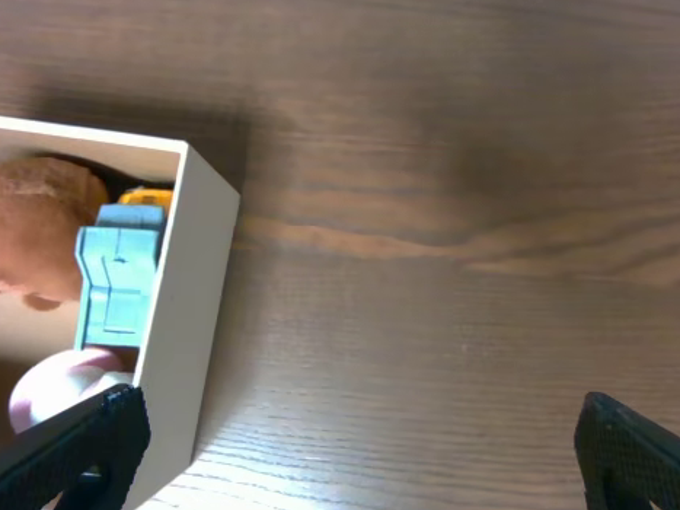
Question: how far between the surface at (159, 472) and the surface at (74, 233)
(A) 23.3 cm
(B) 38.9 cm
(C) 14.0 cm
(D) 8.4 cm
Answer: C

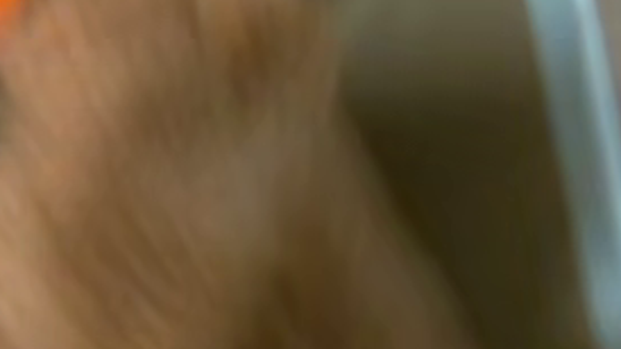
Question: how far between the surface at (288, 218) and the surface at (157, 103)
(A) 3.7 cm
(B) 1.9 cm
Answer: B

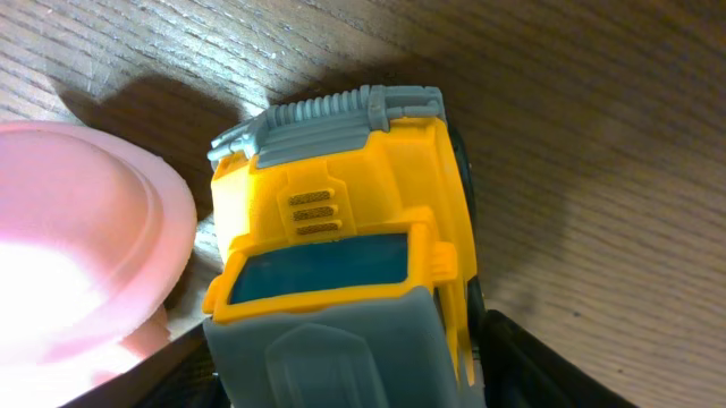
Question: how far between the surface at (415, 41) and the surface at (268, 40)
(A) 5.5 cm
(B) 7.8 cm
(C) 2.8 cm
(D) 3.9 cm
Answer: D

